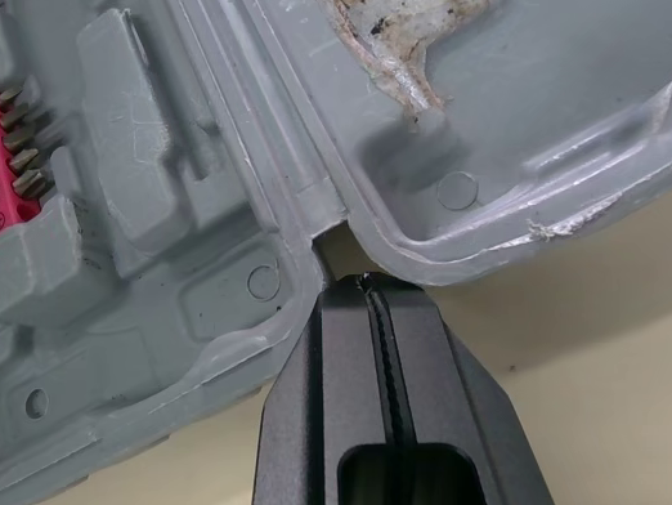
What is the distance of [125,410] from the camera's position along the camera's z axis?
0.345ft

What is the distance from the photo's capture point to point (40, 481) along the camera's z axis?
0.356 feet

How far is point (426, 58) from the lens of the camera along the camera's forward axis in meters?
0.111

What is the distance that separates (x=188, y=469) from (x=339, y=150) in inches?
3.33

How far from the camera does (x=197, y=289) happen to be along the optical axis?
0.388 feet

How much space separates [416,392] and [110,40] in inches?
4.65

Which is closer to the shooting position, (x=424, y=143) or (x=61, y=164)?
(x=424, y=143)

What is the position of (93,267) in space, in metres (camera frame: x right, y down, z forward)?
(-0.060, 0.004, 0.121)

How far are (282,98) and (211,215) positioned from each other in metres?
0.031

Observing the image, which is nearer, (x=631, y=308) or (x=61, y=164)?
(x=631, y=308)

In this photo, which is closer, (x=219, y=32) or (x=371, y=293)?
(x=371, y=293)

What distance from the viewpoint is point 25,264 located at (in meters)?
0.121

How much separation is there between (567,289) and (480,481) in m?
0.061

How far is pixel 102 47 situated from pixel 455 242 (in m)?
0.104

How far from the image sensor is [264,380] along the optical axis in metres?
0.097

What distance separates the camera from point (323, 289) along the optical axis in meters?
0.096

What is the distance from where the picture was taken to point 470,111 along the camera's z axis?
108 mm

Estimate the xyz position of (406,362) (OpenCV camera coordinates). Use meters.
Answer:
(0.010, 0.015, 0.070)

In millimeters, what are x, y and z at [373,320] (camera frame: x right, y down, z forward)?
(6, 11, 81)

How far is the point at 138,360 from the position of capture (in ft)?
0.398

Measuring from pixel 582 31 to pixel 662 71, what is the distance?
1.7cm
